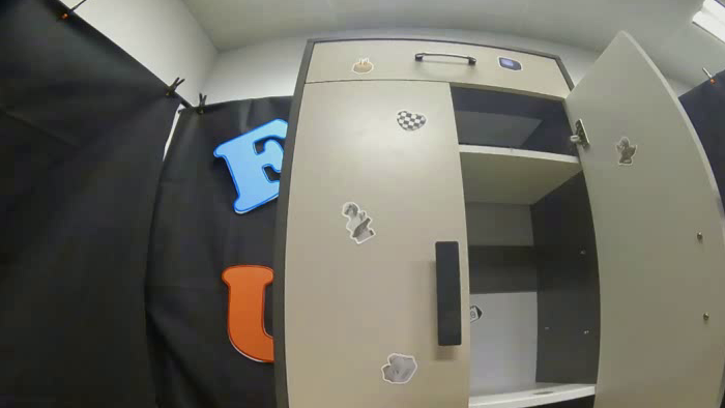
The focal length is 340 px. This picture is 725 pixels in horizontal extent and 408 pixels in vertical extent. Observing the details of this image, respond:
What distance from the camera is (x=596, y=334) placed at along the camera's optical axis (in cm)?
42.0

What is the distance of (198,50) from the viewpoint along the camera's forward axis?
1.615 m

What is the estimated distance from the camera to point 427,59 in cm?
56.7

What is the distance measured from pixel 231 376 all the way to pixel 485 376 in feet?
2.337

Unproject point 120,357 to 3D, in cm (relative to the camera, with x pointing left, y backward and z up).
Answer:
(65.4, -60.7, -39.7)

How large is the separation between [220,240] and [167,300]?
0.263 meters

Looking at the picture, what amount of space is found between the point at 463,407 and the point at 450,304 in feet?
0.561

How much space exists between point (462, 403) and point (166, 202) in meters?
1.000

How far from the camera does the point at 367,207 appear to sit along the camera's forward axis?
457 mm

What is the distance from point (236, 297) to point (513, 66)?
940mm

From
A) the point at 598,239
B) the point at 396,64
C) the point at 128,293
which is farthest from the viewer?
the point at 128,293

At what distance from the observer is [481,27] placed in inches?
66.15

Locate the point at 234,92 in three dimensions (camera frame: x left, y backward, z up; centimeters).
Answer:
(71.3, -168.1, 74.0)

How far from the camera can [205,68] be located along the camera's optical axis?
1716mm

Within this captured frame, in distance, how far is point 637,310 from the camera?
32.5 centimetres

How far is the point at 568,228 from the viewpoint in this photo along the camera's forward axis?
0.552m

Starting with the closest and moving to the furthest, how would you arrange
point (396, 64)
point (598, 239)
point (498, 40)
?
point (598, 239), point (396, 64), point (498, 40)

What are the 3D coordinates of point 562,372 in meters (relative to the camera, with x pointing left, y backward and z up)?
(-0.413, -0.503, -0.372)

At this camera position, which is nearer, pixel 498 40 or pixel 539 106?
pixel 539 106

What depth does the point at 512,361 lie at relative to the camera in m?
0.640

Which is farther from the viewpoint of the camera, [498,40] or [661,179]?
[498,40]

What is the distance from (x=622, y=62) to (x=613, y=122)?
116 millimetres

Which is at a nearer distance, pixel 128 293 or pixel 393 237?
pixel 393 237
